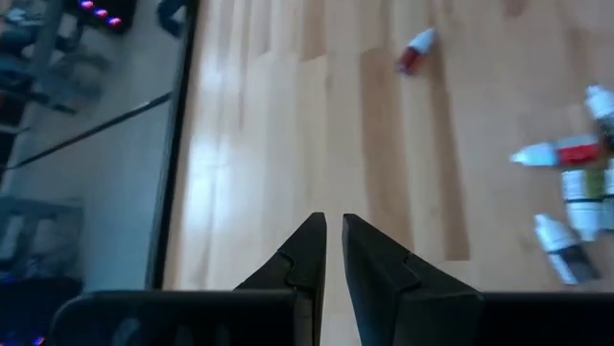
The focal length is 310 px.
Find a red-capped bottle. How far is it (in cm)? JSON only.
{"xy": [418, 47], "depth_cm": 29.6}
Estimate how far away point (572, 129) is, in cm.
22.7
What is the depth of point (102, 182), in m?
2.424
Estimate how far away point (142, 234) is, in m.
1.936
